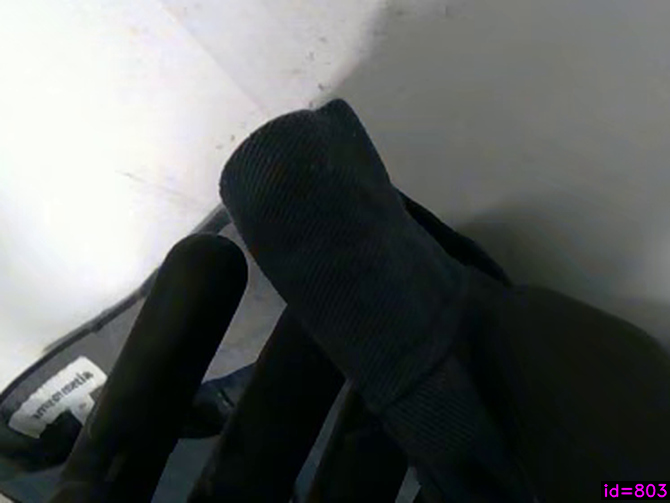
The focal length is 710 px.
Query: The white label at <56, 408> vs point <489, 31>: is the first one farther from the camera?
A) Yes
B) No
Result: A
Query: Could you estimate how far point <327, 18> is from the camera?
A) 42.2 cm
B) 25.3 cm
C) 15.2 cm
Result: C
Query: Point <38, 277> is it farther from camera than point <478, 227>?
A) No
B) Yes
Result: B
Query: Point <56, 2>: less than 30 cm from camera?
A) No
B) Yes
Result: B
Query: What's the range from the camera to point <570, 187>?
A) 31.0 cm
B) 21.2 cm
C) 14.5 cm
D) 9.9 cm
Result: C
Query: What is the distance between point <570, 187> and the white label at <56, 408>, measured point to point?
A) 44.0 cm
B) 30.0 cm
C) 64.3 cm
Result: B
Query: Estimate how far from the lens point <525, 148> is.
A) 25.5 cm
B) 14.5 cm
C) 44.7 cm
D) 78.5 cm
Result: B
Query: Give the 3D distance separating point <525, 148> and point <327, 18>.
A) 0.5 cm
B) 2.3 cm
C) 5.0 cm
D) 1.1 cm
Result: C
